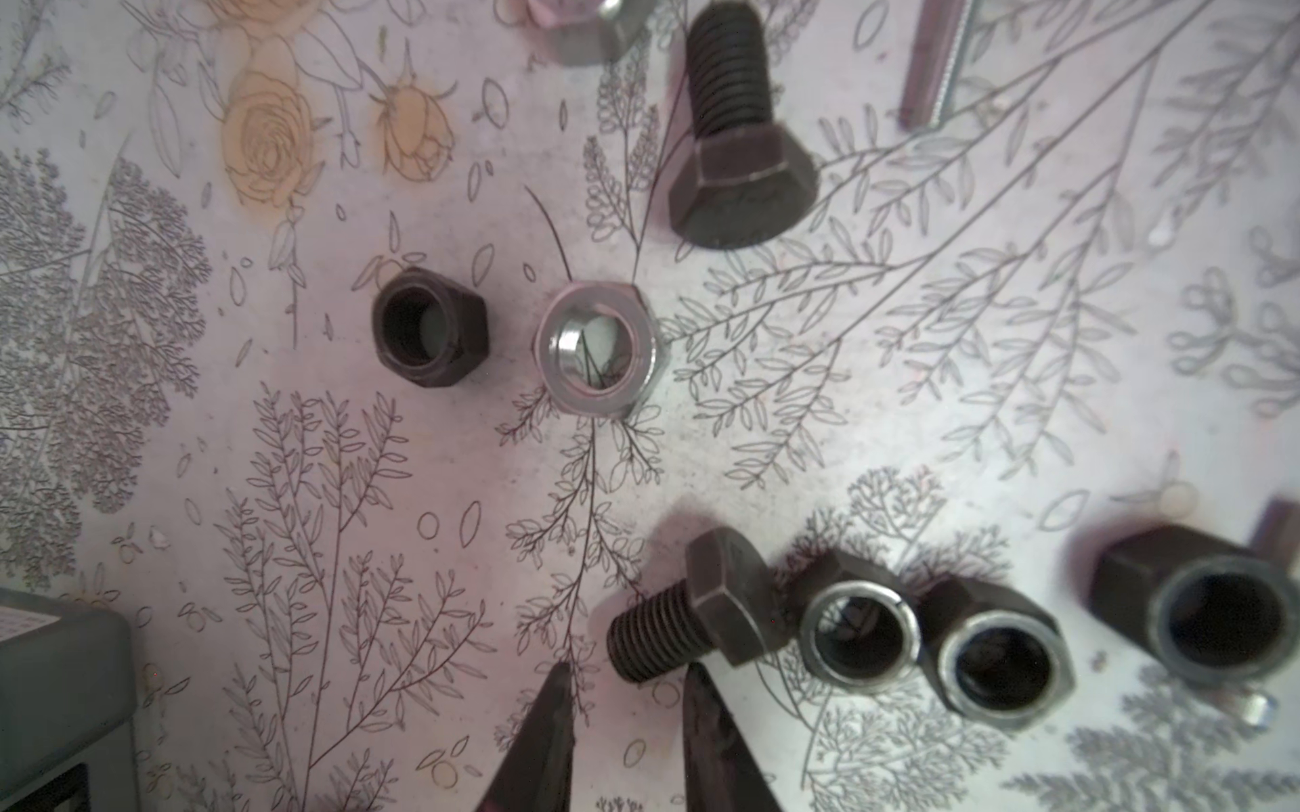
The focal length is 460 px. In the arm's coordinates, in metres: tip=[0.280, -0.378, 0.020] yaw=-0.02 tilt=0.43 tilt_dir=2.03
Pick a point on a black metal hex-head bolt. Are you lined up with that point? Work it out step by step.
Black metal hex-head bolt: pixel (720, 610)
Where the gripper would land: (636, 676)
Gap right in the image ≈ 0.018 m
Gap up in the image ≈ 0.021 m
Image right, in the arm's axes = (cos(yaw), sin(yaw)) = (cos(-0.02), sin(-0.02)) = (1.000, -0.020)
Image up, in the arm's axes = (-sin(yaw), cos(yaw)) = (0.020, 1.000)
Move = gap right × image right + gap up × image up = 0.018 × (1.000, -0.020) + 0.021 × (0.020, 1.000) = (0.018, 0.021) m
Target = tip + move = (0.280, -0.378) + (0.018, 0.021) = (0.298, -0.357) m
Length of the move = √(0.018² + 0.021²) = 0.028 m
Lined up (within 0.02 m)? 0.028 ≥ 0.02, so no
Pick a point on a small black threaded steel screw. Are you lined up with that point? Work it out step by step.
Small black threaded steel screw: pixel (724, 40)
Where the gripper would land: (636, 676)
Gap right in the image ≈ 0.017 m
Gap up in the image ≈ 0.108 m
Image right, in the arm's axes = (cos(yaw), sin(yaw)) = (cos(-0.02), sin(-0.02)) = (1.000, -0.020)
Image up, in the arm's axes = (-sin(yaw), cos(yaw)) = (0.020, 1.000)
Move = gap right × image right + gap up × image up = 0.017 × (1.000, -0.020) + 0.108 × (0.020, 1.000) = (0.019, 0.108) m
Target = tip + move = (0.280, -0.378) + (0.019, 0.108) = (0.299, -0.270) m
Length of the move = √(0.019² + 0.108²) = 0.110 m
Lined up (within 0.02 m)? 0.110 ≥ 0.02, so no
